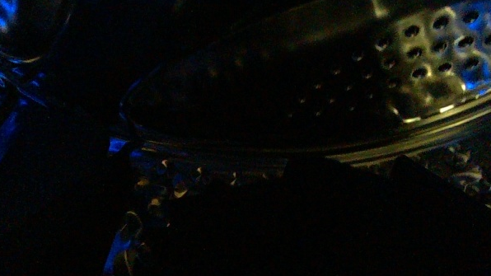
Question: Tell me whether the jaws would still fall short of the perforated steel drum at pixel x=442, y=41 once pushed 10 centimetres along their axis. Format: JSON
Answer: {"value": true}

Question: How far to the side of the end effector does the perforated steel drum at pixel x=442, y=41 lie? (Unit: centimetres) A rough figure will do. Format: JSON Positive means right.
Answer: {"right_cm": 14}

